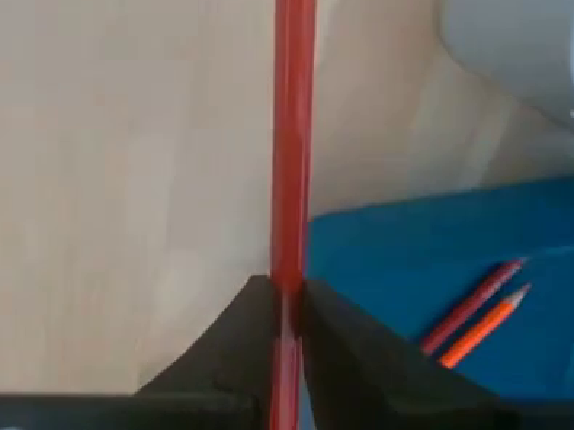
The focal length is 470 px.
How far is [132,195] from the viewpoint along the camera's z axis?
194 mm

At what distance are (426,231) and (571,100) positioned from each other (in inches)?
2.64

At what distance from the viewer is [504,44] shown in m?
0.154

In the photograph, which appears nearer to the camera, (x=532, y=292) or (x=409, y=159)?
(x=409, y=159)

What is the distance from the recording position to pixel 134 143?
186mm

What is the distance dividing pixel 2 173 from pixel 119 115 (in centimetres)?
5.3

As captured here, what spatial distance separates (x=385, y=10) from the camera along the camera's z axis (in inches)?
7.42

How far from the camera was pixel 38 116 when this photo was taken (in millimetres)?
173

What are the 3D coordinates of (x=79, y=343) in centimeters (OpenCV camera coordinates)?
(-10.1, 6.2, 21.8)

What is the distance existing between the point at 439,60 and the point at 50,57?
154 millimetres

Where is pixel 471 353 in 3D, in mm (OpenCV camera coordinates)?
(106, 80, 279)

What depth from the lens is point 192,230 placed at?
20.8cm

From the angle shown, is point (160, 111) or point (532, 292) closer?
point (160, 111)

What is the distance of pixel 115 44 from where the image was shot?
169 mm

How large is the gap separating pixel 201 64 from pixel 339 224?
87 mm

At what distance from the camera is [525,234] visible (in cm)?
18.1

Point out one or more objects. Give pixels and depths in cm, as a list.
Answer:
- shaft [291, 257]: 9.9 cm

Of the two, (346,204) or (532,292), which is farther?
(532,292)
